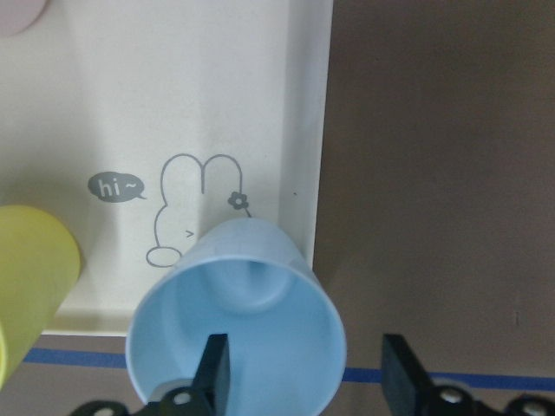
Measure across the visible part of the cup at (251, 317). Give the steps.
Real span ≈ 7.0 cm
Endpoints: (133, 317), (339, 317)
Span in the image = 339 − 133 = 206 px
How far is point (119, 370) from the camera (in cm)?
24.0
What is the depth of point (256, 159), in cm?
20.7
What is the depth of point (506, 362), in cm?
24.9
